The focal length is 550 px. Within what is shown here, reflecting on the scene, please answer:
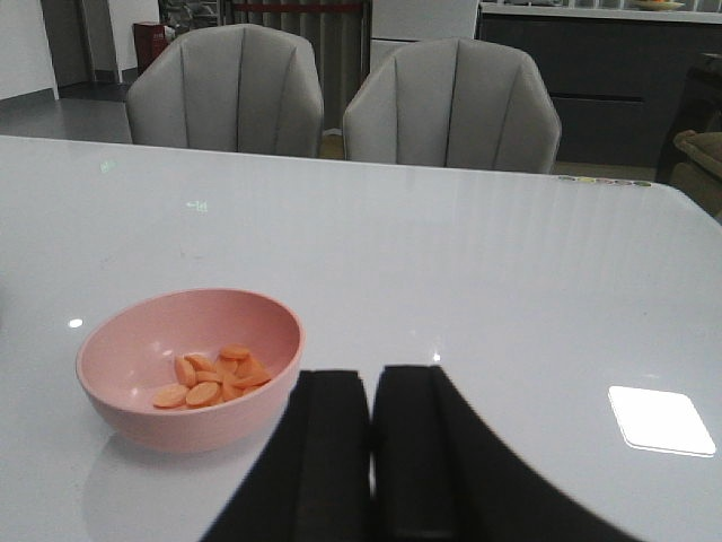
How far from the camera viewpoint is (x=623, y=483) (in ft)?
1.086

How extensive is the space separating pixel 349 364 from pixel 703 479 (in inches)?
9.35

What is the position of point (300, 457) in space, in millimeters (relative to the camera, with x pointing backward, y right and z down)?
(-88, -9, 31)

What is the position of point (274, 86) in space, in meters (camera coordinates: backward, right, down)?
(-1.315, -0.197, -0.404)

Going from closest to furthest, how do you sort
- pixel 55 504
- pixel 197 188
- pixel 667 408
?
pixel 55 504
pixel 667 408
pixel 197 188

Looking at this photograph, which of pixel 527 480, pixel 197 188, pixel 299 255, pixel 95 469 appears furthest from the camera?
pixel 197 188

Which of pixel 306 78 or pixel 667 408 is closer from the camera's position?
pixel 667 408

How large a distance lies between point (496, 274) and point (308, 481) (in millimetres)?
505

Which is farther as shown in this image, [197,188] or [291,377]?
[197,188]

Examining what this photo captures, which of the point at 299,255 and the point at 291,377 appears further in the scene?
the point at 299,255

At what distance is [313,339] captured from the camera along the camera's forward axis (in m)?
0.452

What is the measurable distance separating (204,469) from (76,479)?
0.072m

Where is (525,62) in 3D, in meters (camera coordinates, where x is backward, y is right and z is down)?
(-1.220, 0.364, -0.426)

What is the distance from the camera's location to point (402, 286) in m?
0.540

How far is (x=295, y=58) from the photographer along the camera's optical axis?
1.295m

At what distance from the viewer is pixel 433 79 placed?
1.265m

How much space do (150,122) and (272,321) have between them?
3.480 ft

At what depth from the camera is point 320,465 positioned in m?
0.086

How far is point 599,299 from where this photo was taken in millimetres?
527

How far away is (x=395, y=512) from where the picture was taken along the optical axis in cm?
7.9

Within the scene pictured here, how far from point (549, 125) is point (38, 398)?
3.435ft

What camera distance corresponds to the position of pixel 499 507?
0.072 m

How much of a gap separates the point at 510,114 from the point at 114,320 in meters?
1.035
